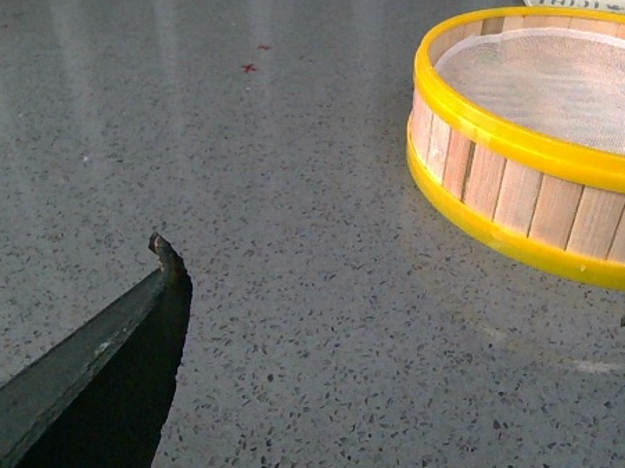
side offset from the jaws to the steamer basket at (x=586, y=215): right: 87mm
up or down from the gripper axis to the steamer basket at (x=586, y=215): down
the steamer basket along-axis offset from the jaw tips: 118mm
